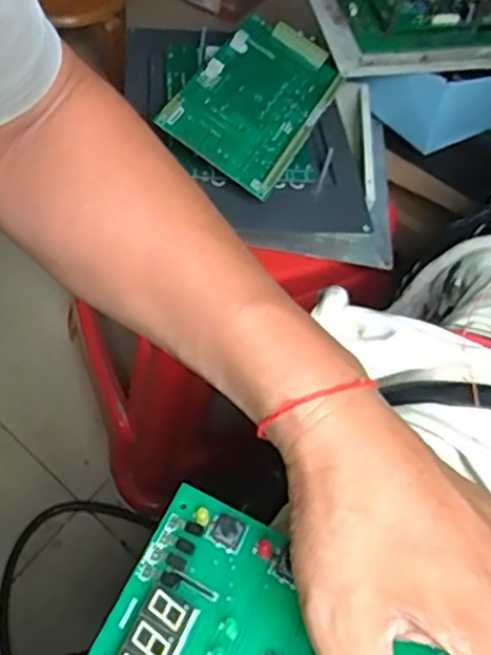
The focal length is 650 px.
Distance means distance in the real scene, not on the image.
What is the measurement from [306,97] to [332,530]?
468mm

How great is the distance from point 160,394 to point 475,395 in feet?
2.020

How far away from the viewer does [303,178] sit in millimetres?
609

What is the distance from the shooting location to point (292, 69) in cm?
63.0

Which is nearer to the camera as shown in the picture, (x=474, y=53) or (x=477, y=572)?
(x=477, y=572)

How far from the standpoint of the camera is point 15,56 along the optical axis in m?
0.255

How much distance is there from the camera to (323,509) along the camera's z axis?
0.254 metres

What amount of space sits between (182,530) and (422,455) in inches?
4.40

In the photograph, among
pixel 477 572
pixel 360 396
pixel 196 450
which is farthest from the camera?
pixel 196 450

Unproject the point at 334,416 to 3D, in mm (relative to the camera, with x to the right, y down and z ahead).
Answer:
(33, 32, 267)

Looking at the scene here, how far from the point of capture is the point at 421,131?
28.24 inches

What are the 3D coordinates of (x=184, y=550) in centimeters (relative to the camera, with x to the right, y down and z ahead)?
(-2.8, 9.5, 30.7)

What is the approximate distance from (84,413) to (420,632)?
0.781m

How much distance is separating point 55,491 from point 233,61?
64.8 cm

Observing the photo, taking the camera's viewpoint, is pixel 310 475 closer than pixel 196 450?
Yes

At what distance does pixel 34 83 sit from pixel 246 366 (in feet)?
0.506

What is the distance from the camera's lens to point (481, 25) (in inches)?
27.16

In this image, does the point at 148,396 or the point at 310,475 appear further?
the point at 148,396

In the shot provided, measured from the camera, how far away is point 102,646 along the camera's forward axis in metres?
0.285

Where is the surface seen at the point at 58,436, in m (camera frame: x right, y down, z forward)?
(-0.274, 0.154, 0.966)

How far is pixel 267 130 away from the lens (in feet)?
1.924

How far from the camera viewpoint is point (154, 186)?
296 mm

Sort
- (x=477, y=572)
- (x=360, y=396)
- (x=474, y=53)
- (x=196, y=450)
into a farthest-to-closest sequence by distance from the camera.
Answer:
(x=196, y=450) → (x=474, y=53) → (x=360, y=396) → (x=477, y=572)
